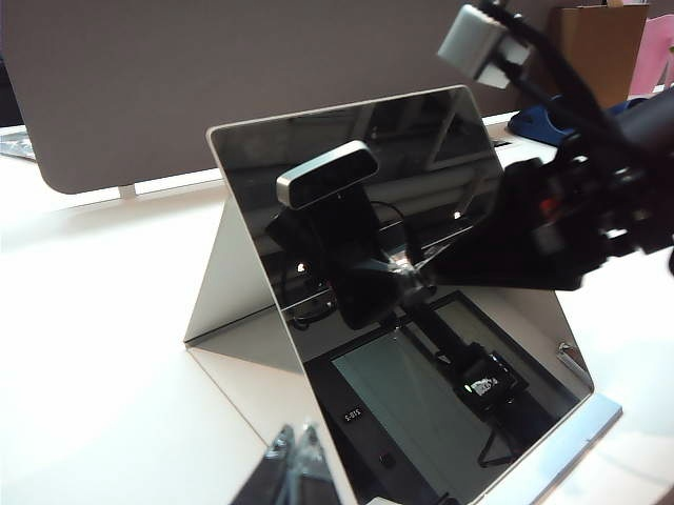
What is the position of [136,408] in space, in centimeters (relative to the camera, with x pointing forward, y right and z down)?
(33.2, -14.5, 10.7)

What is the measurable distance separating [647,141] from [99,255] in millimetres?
534

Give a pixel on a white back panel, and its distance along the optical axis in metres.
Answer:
(226, 289), 0.343 metres

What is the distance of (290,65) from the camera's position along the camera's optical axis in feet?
2.450

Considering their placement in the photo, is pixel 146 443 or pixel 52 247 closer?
pixel 146 443

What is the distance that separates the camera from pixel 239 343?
0.393m

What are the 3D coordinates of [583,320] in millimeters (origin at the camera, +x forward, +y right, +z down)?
(412, 204, 57)

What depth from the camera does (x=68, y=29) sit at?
1.900ft

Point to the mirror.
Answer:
[421,348]

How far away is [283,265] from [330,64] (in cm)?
62.6

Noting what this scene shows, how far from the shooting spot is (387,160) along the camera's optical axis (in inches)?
11.13

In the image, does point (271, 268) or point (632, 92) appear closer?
point (271, 268)

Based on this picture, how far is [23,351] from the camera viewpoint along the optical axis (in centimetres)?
39.1

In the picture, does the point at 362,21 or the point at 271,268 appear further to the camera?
the point at 362,21

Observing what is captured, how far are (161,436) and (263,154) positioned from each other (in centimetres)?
19.7

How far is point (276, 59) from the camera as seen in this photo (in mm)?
731

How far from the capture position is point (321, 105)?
2.650 ft

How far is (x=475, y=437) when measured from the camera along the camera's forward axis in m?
0.291

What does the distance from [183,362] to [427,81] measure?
72.2 cm
